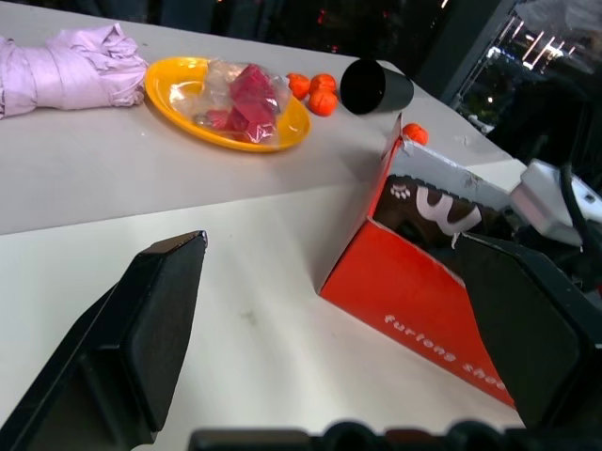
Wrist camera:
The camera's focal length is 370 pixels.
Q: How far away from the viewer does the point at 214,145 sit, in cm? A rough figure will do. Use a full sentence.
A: The camera sees the point at 214,145 at a depth of 38 cm.
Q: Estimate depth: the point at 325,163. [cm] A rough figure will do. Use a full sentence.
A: The estimated depth of the point at 325,163 from the camera is 43 cm.
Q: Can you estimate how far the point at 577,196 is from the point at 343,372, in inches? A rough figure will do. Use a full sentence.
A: The point at 343,372 and the point at 577,196 sit about 7 in from each other.
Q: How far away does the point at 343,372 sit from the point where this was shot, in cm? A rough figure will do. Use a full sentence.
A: From the lens, the point at 343,372 is about 24 cm away.
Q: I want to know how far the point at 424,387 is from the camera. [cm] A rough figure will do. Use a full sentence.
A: The z-distance from the camera to the point at 424,387 is 25 cm.
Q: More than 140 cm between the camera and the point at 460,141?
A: No
